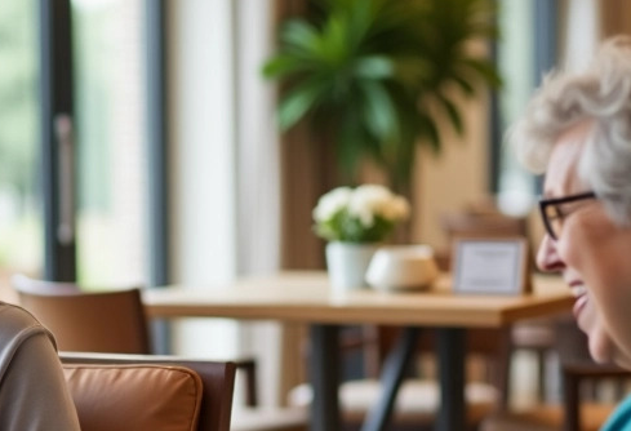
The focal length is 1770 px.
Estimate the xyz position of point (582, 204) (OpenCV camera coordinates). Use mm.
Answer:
(247, -10, 1658)

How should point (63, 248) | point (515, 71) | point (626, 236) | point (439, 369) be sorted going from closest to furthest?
1. point (626, 236)
2. point (439, 369)
3. point (63, 248)
4. point (515, 71)

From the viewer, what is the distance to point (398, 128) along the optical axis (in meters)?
6.81

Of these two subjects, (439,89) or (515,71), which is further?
(515,71)

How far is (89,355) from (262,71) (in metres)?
4.11

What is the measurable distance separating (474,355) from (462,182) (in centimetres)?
340

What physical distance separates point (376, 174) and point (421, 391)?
104 inches

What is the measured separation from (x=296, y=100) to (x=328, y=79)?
0.50ft

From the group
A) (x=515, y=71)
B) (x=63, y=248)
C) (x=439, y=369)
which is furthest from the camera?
(x=515, y=71)

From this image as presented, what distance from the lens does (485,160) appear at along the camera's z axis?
934cm

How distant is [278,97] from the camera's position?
700cm

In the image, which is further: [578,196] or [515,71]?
[515,71]

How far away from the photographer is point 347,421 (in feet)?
16.1

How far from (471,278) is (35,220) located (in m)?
2.49

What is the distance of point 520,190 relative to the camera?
32.7 ft

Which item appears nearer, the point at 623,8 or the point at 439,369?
the point at 439,369

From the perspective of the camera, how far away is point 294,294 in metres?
4.45

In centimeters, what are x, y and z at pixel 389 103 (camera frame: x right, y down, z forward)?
(28, -42, 674)

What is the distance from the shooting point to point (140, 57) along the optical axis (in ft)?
23.2

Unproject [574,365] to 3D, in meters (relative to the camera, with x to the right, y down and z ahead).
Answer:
(0.61, 0.35, 4.19)

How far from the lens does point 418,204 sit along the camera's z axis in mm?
8369

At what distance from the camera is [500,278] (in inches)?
171

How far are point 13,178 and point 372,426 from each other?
86.7 inches
